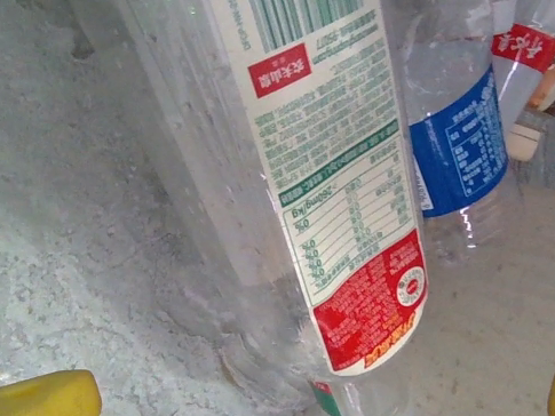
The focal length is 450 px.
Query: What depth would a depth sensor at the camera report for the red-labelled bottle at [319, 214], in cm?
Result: 10 cm
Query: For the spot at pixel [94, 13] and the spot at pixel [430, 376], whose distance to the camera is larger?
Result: the spot at pixel [430, 376]
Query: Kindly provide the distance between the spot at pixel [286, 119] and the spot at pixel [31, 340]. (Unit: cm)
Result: 10 cm
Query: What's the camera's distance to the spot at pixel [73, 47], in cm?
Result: 12 cm
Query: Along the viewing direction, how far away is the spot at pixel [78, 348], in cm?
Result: 14 cm
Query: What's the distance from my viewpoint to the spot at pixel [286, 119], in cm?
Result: 9 cm
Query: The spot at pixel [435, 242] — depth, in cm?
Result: 18 cm
